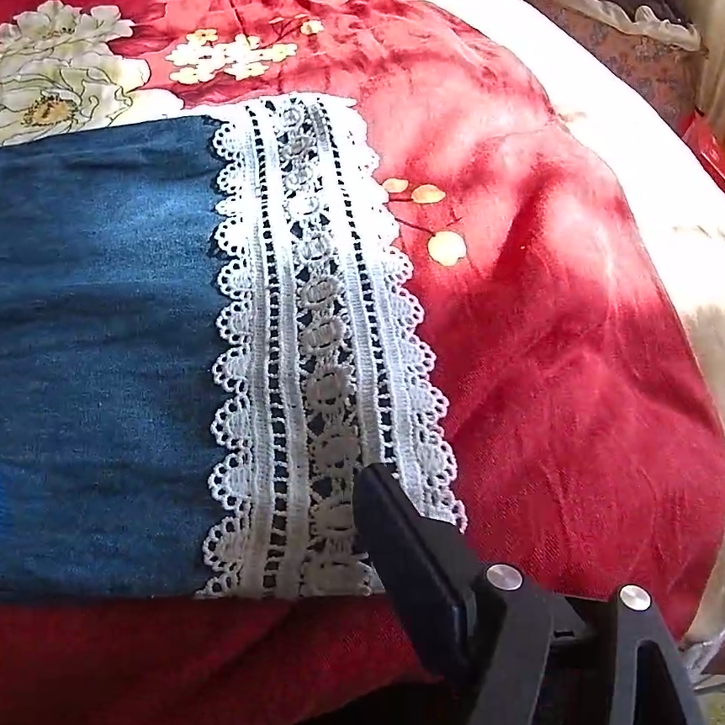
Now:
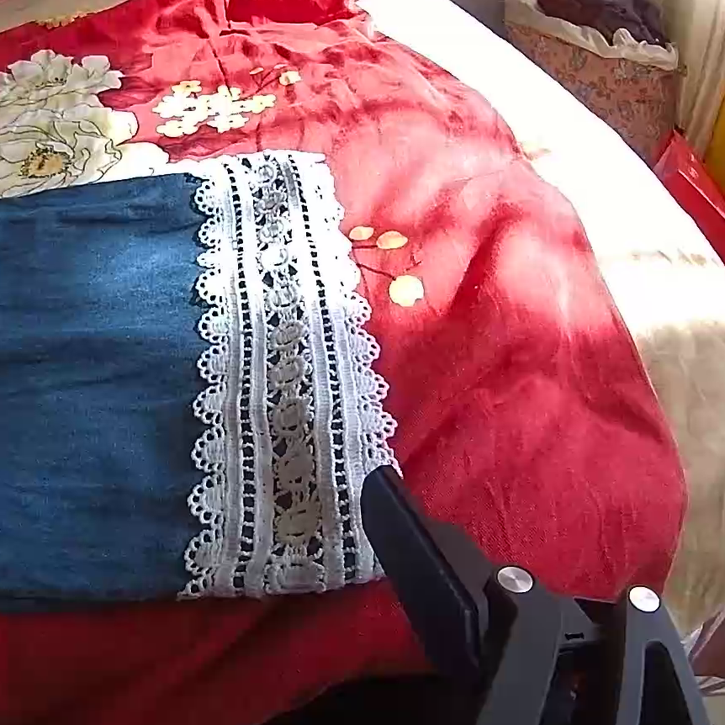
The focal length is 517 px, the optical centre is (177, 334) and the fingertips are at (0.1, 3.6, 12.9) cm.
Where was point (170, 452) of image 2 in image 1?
[185, 423]
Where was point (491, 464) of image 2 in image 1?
[545, 446]
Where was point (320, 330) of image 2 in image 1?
[357, 287]
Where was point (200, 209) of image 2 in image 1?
[219, 154]
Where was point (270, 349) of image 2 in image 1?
[300, 307]
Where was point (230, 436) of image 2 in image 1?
[256, 407]
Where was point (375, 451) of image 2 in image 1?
[426, 434]
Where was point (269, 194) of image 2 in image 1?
[296, 139]
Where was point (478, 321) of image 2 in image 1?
[528, 284]
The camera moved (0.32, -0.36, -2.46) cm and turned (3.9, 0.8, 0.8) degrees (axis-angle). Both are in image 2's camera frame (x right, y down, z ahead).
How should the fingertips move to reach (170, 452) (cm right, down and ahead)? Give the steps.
Same point in image 1: (185, 423)
Lens distortion: small
Without the rotation = (185, 423) rotated by (-3.9, -0.8, -0.8) degrees = (179, 460)
Parallax in x = 179 - 170 = 9 px, too small to triangulate
Estimated depth ≈ 17.9 cm
Right of the camera = (x - centre x) × depth / focal length = (170 - 177) × 17.9 / 517 = -0.2 cm
Down from the camera = (y - centre y) × depth / focal length = (452 - 334) × 17.9 / 517 = 4.1 cm
From the fingertips = (right, down, depth) - fingertips = (-0.2, 4.1, 17.9) - (0.1, 3.6, 12.9) = (-0.3, 0.5, 5.0) cm
Between the fingers? no
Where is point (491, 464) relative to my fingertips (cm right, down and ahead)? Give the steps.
Same point in image 1: (545, 446)
Lens distortion: too large to triangulate
Estimated depth ≈ 14.5 cm
Right of the camera ≈ 10.4 cm
Down from the camera ≈ 4.3 cm
From the fingertips = (right, down, depth) - fingertips = (10.4, 4.3, 14.5) - (0.1, 3.6, 12.9) = (10.3, 0.7, 1.6) cm
Between the fingers? no
